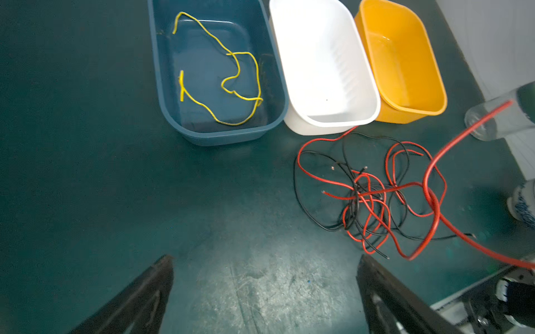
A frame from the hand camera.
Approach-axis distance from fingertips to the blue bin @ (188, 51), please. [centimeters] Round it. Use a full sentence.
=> The axial distance from the jaws to the blue bin @ (188, 51) is 30 centimeters.
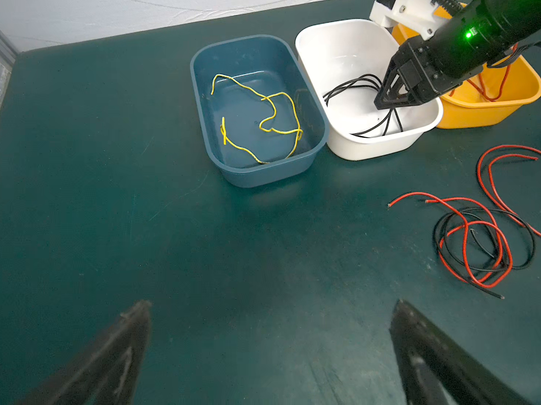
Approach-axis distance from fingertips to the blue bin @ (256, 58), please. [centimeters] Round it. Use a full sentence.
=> The axial distance from the jaws to the blue bin @ (256, 58) is 43 centimeters.
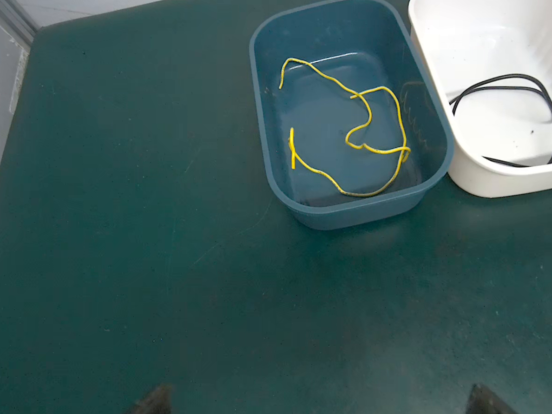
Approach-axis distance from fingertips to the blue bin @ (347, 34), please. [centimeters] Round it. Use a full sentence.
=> The axial distance from the jaws to the blue bin @ (347, 34) is 38 centimeters.
